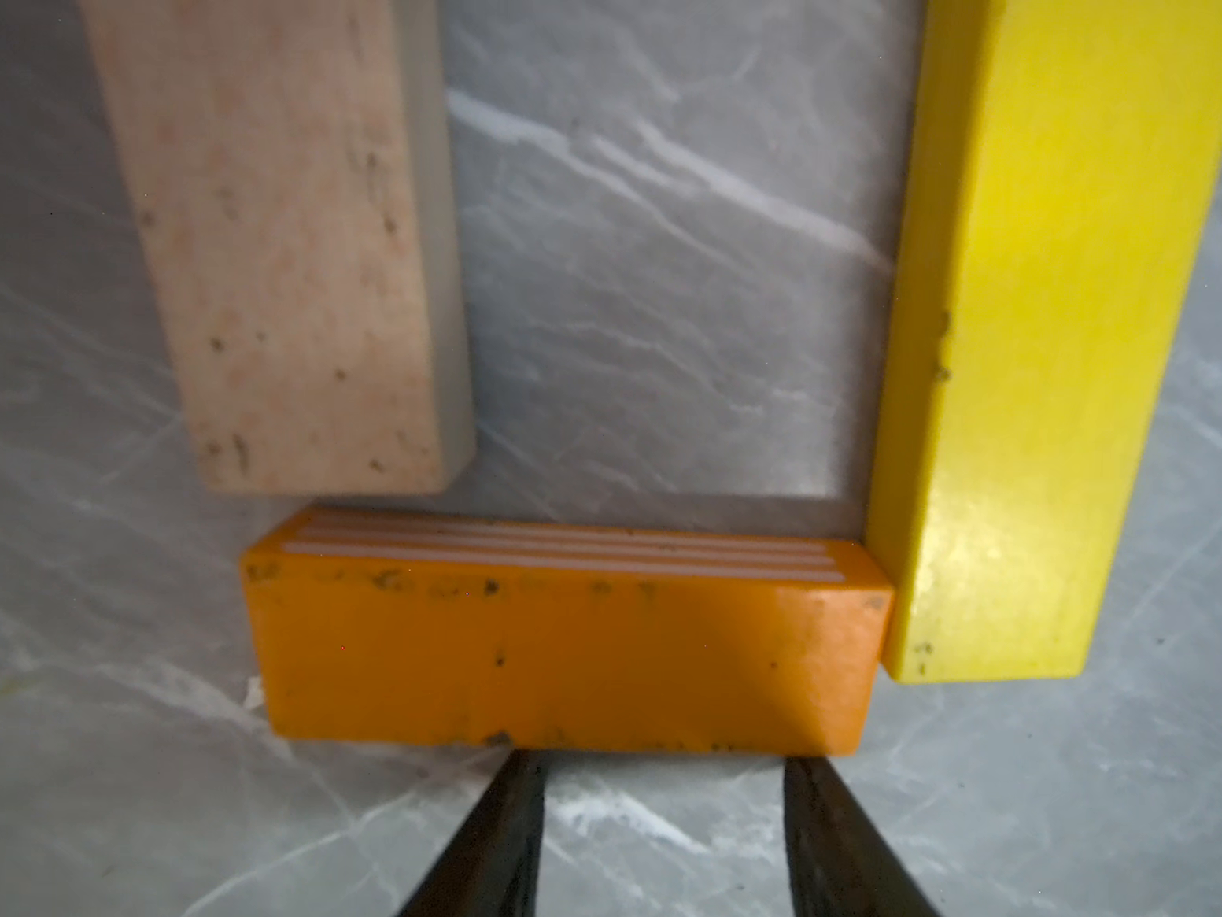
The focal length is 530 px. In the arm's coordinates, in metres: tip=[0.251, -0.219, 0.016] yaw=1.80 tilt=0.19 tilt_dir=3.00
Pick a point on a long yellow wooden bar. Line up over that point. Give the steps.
Long yellow wooden bar: at (1027, 368)
Going straight down, the gripper lands at: (669, 755)
Error right in the image ≈ 0.044 m
Error up in the image ≈ 0.068 m
Image right, in the arm's axes = (cos(yaw), sin(yaw)) = (cos(1.80), sin(1.80)) = (-0.227, 0.974)
Image up, in the arm's axes = (-sin(yaw), cos(yaw)) = (-0.974, -0.227)
Move = error right × image right + error up × image up = 0.044 × (-0.227, 0.974) + 0.068 × (-0.974, -0.227) = (-0.076, 0.027) m
Goal = tip + move = (0.251, -0.219) + (-0.076, 0.027) = (0.175, -0.192) m
Distance to move = √((-0.076)² + 0.027²) = 0.081 m
Lined up before the move (within 0.02 m)? 0.081 ≥ 0.02, so no
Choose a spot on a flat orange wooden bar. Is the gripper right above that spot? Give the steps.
Flat orange wooden bar: at (568, 655)
Going straight down, the gripper lands at: (669, 755)
Error right in the image ≈ -0.014 m
Error up in the image ≈ 0.031 m
Image right, in the arm's axes = (cos(yaw), sin(yaw)) = (cos(1.80), sin(1.80)) = (-0.227, 0.974)
Image up, in the arm's axes = (-sin(yaw), cos(yaw)) = (-0.974, -0.227)
Move = error right × image right + error up × image up = -0.014 × (-0.227, 0.974) + 0.031 × (-0.974, -0.227) = (-0.027, -0.021) m
Goal = tip + move = (0.251, -0.219) + (-0.027, -0.021) = (0.224, -0.240) m
Distance to move = √((-0.027)² + (-0.021)²) = 0.034 m
Lined up (within 0.02 m)? 0.034 ≥ 0.02, so no
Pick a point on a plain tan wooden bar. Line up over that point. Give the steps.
Plain tan wooden bar: at (291, 245)
Going straight down, the gripper lands at: (669, 755)
Error right in the image ≈ -0.041 m
Error up in the image ≈ 0.080 m
Image right, in the arm's axes = (cos(yaw), sin(yaw)) = (cos(1.80), sin(1.80)) = (-0.227, 0.974)
Image up, in the arm's axes = (-sin(yaw), cos(yaw)) = (-0.974, -0.227)
Move = error right × image right + error up × image up = -0.041 × (-0.227, 0.974) + 0.080 × (-0.974, -0.227) = (-0.069, -0.058) m
Goal = tip + move = (0.251, -0.219) + (-0.069, -0.058) = (0.182, -0.277) m
Distance to move = √((-0.069)² + (-0.058)²) = 0.090 m
Lined up before the move (within 0.02 m)? 0.090 ≥ 0.02, so no
